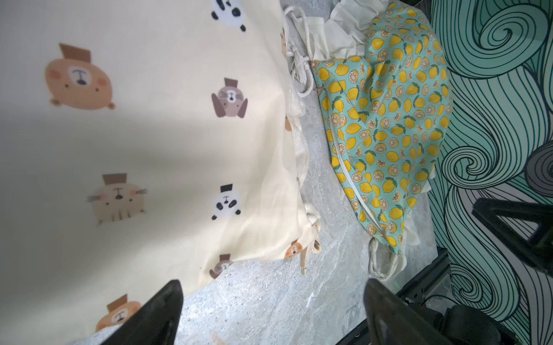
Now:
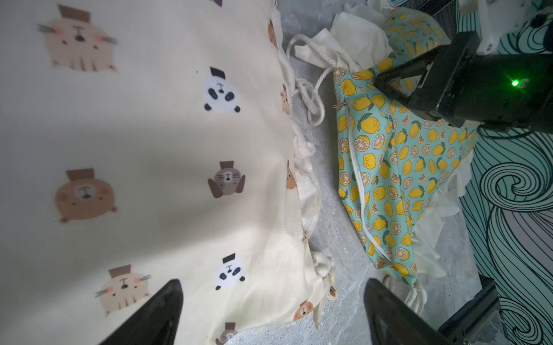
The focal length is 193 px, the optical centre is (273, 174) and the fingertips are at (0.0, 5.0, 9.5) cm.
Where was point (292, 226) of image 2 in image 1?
[289, 163]
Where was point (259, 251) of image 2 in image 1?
[256, 184]
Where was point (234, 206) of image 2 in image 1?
[235, 130]
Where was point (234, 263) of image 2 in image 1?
[230, 194]
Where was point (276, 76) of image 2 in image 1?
[277, 16]
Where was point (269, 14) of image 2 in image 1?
out of view
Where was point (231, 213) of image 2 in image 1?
[232, 138]
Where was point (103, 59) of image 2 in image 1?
out of view
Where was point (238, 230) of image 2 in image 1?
[237, 159]
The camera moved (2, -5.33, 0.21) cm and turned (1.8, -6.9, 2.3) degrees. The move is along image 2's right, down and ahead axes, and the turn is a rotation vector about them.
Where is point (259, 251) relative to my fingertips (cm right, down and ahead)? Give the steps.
Match in image 1: (256, 184)
Lens distortion: small, but non-square pixels can throw off triangulation
Depth by eye ≈ 18.5 cm
Right of the camera ≈ -1.3 cm
Down from the camera ≈ 6.9 cm
Offset = (right, down, depth) - fingertips = (-1.3, 6.9, 18.5) - (0.0, 5.0, 9.5) = (-1.3, 1.9, 9.0) cm
If I closed now, would that point be between the fingertips? no
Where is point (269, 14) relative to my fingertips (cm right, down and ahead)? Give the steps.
Match in image 1: out of view, so can't triangulate
Depth by eye ≈ 21.7 cm
Right of the camera ≈ -0.4 cm
Down from the camera ≈ -16.8 cm
Offset = (right, down, depth) - fingertips = (-0.4, -16.8, 21.7) - (0.0, 5.0, 9.5) = (-0.4, -21.8, 12.2) cm
If I closed now, would that point be between the fingertips? no
